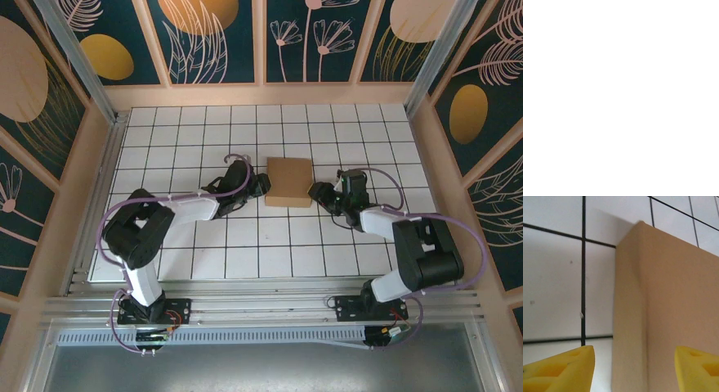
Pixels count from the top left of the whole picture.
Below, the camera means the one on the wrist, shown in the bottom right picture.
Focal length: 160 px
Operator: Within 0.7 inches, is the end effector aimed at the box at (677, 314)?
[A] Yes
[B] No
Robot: [B] No
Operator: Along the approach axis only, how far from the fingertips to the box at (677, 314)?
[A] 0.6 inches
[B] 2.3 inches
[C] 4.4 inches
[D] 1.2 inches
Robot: [B] 2.3 inches
